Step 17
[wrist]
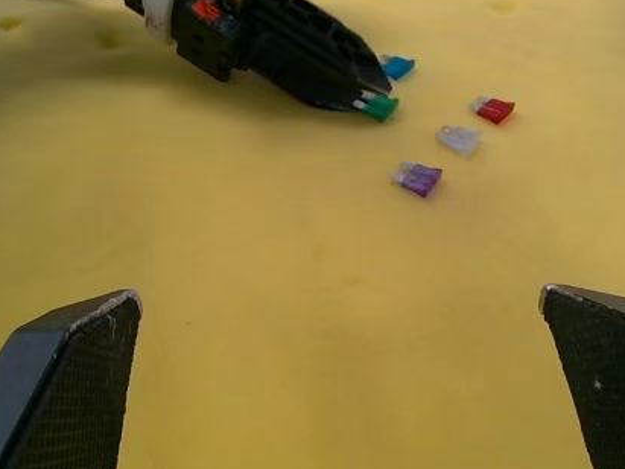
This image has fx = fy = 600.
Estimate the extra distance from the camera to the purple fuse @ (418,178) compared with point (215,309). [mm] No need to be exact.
57 mm.
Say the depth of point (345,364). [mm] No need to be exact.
194 mm.
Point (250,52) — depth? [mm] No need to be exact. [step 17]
294 mm.
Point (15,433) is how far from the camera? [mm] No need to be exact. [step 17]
59 mm.
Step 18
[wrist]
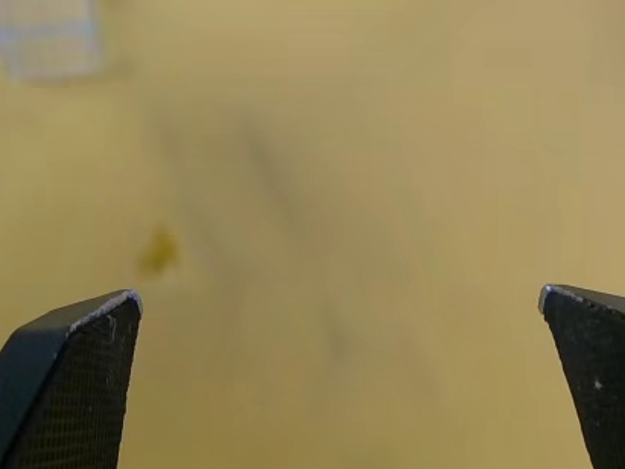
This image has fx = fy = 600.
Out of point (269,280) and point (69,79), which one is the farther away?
Point (69,79).
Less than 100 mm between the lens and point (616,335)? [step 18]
Yes.
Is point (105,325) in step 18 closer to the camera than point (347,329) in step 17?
Yes.
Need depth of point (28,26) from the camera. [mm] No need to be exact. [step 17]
331 mm.
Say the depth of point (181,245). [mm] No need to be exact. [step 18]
189 mm.
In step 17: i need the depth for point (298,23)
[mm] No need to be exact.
290 mm.
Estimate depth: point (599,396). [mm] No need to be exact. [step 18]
87 mm.
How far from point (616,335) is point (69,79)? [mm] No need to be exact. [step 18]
200 mm.
